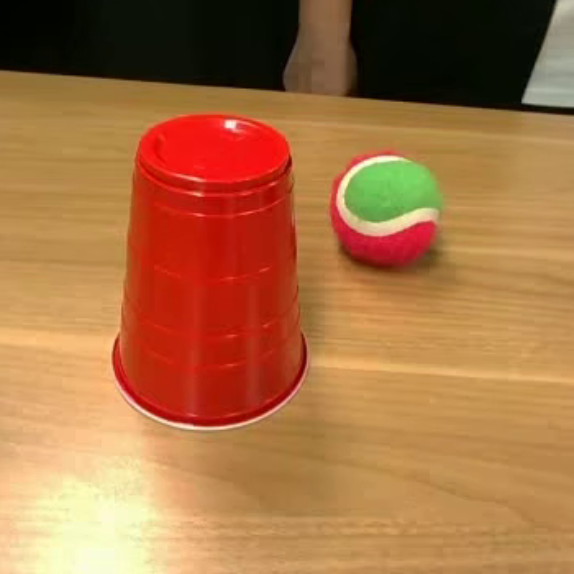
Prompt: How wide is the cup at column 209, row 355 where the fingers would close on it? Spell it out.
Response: Seven centimetres.

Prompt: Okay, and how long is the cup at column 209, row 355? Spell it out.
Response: Fourteen centimetres.

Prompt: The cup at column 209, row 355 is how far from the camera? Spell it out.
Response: Twenty-six centimetres.

